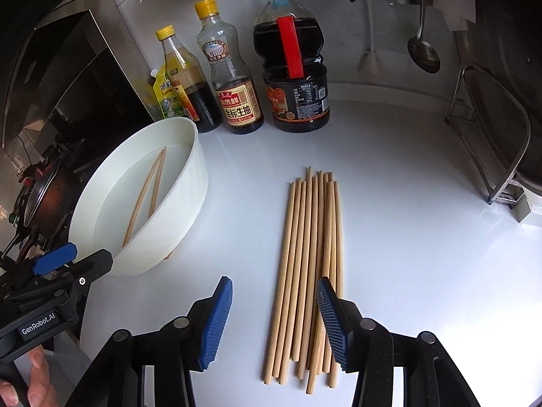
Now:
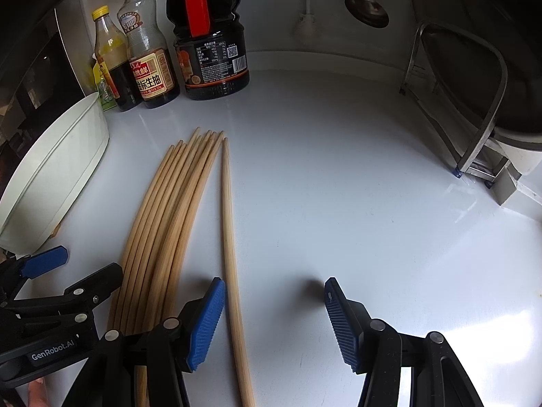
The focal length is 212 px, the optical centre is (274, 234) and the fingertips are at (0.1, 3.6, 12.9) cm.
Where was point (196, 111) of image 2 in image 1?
[284, 142]
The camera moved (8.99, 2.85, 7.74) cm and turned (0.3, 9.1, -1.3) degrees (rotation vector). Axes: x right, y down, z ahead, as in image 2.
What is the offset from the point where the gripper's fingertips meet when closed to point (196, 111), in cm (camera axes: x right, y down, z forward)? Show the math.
In image 1: (284, 142)
Lens distortion: too large to triangulate
Depth by eye: about 23.4 cm
Right of the camera: about -10.4 cm
Down from the camera: about -16.4 cm
Offset = (right, down, depth) - fingertips = (-10.4, -16.4, 23.4) - (0.1, 3.6, 12.9) = (-10.5, -20.0, 10.5) cm
Would closing now pinch that exact spot? no
